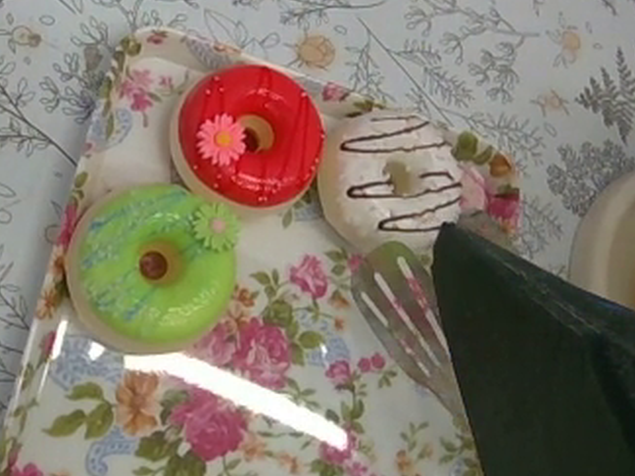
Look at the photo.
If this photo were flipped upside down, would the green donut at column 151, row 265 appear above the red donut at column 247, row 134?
yes

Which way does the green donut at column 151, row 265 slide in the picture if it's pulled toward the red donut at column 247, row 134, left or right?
right

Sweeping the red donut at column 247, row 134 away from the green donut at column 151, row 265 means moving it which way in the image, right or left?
right

